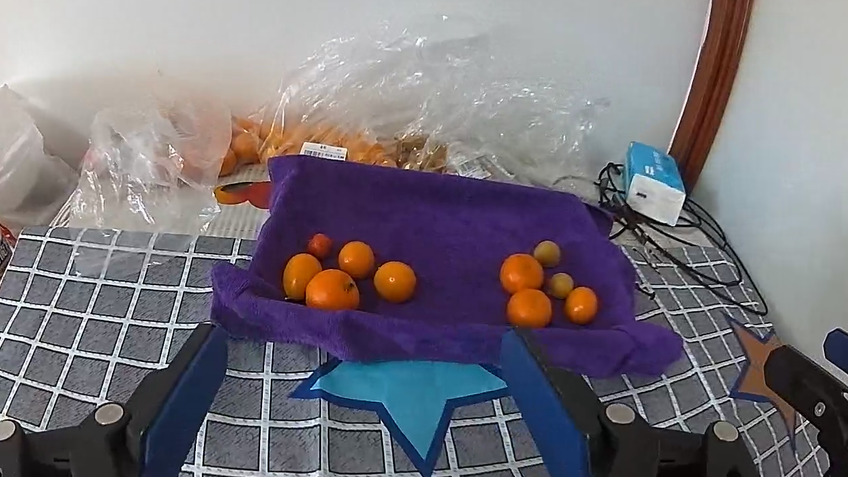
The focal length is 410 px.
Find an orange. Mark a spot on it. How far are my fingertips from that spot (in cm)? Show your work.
Where the fingertips would meet: pixel (364, 327), depth ≈ 13.1 cm
Orange: pixel (332, 291), depth ≈ 29.8 cm
Ahead = object depth − fingertip depth = 29.8 − 13.1 = 16.7 cm
Right of the fingertips ≈ -2.4 cm
Down from the fingertips ≈ 1.8 cm
Total distance = √(ahead² + right² + down²) = √(16.7² + (-2.4)² + 1.8²) = 17.0 cm
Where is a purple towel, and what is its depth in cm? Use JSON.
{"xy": [455, 227], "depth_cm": 42.7}
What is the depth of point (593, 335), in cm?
28.3
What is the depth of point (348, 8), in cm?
48.1
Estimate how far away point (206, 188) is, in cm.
37.3
